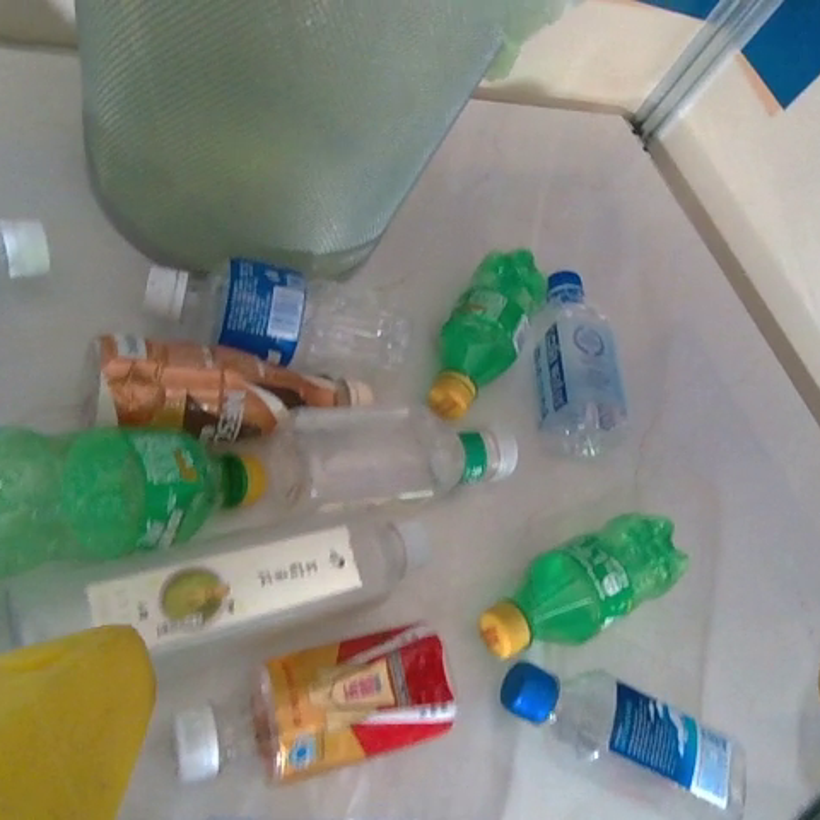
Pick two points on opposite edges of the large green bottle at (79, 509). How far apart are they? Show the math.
Physical span ≈ 5.6 cm
Opposite edges: (79, 431), (79, 561)
Span in the image = 561 - 431 = 130 px
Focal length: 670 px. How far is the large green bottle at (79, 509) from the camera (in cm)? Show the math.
Depth = focal length · physical span / span in the image = 670 · 5.6 / 130 = 28.9 cm
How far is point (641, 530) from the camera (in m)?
0.459
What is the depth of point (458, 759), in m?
0.383
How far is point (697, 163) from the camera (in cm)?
87.5
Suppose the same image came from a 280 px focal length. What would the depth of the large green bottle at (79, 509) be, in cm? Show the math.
Depth = focal length · physical span / span in the image = 280 · 5.6 / 130 = 12.1 cm
